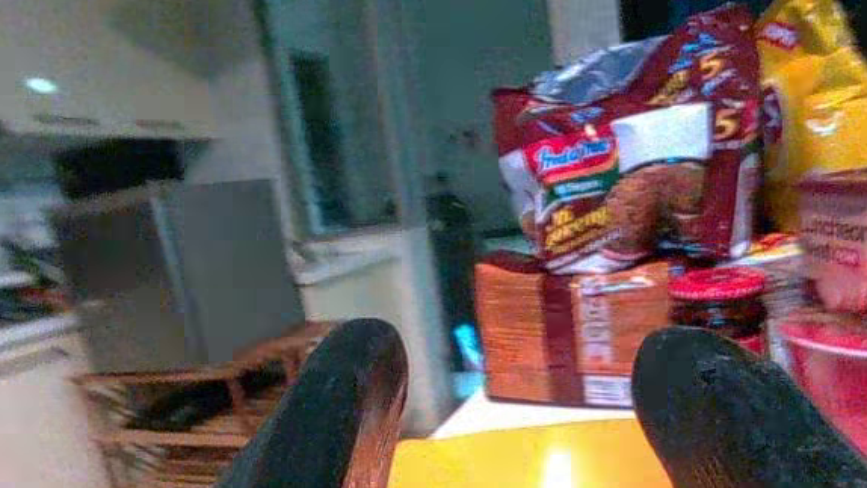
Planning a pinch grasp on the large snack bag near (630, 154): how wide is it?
Approx. 18.2 cm.
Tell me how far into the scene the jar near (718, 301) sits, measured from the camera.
Approx. 37.5 cm.
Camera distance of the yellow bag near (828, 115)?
Approx. 38.3 cm.
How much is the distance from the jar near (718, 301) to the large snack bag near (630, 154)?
Approx. 11.7 cm.
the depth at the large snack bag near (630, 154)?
Approx. 41.8 cm.
